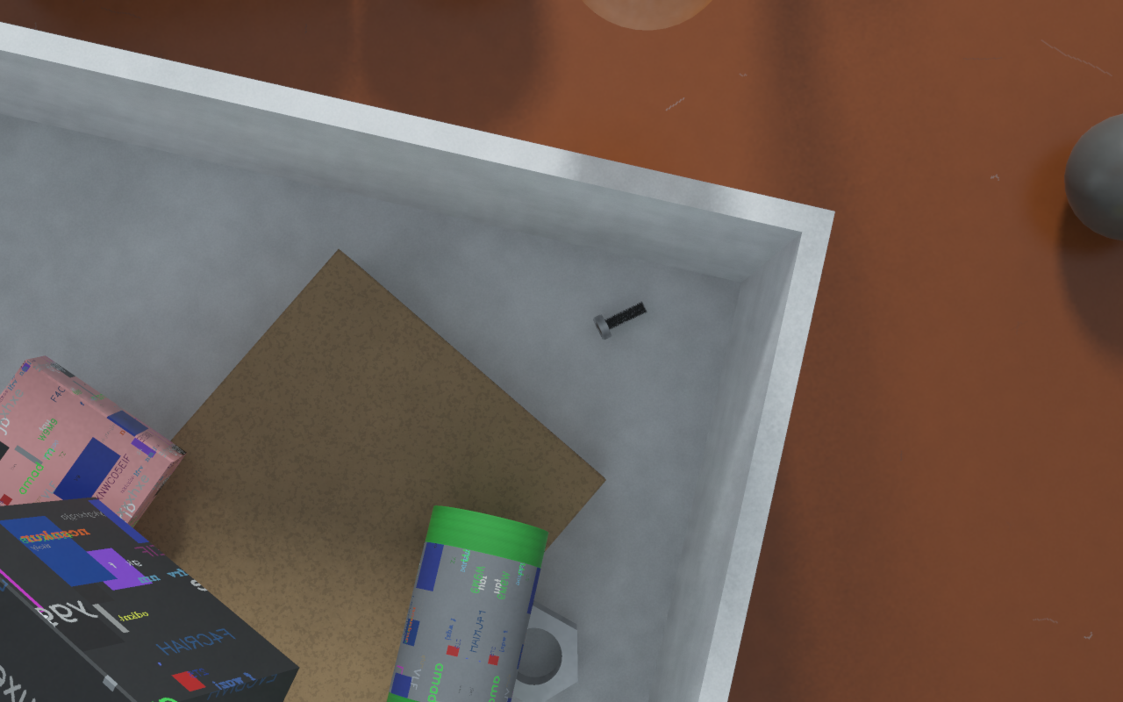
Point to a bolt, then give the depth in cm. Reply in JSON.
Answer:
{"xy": [618, 319], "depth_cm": 65.1}

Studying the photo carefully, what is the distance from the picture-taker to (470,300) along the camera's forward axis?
65.9cm

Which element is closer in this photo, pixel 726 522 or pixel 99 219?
pixel 726 522

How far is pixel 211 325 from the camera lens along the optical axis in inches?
25.94

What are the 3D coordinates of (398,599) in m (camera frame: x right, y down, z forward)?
(-0.069, 0.106, 0.608)

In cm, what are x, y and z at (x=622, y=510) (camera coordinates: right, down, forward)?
(2.8, 7.3, 65.4)

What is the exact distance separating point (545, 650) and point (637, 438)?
0.345ft

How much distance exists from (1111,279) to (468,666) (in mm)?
347

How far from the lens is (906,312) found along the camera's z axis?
662 mm

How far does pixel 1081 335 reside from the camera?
661mm

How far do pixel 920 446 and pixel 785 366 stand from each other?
0.636ft

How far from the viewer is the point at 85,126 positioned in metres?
0.64

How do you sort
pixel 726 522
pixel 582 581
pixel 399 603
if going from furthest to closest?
pixel 582 581 → pixel 399 603 → pixel 726 522

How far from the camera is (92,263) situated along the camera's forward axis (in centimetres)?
66.0

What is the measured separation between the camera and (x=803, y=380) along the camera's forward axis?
66.0cm

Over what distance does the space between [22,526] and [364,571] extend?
5.72 inches

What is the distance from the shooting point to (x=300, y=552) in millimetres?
609
